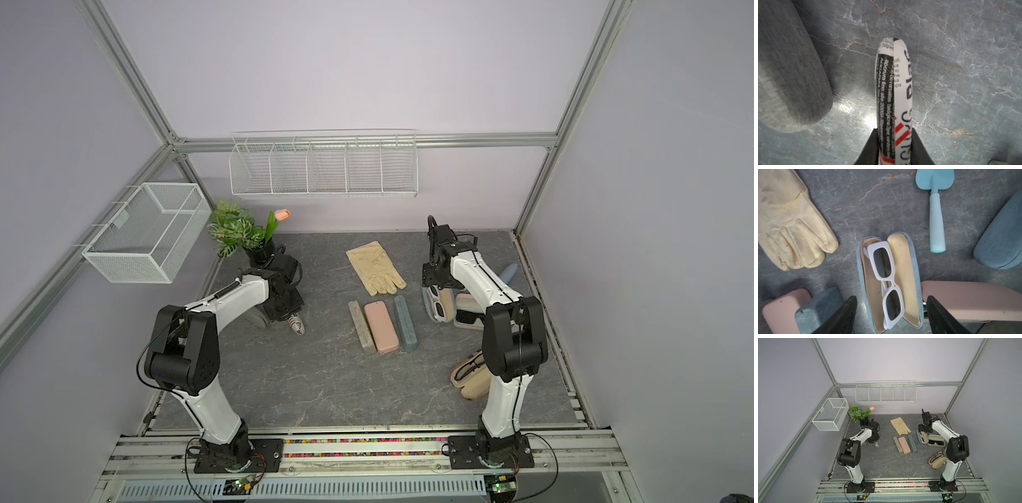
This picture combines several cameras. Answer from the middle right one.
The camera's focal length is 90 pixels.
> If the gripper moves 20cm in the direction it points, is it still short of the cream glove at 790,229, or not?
no
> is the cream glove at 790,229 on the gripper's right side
no
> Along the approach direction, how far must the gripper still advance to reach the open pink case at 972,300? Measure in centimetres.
2.5cm from the fingertips.
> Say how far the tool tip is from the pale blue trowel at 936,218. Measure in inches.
It measures 5.9in.
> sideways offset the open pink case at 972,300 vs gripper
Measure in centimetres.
11.5cm to the right.
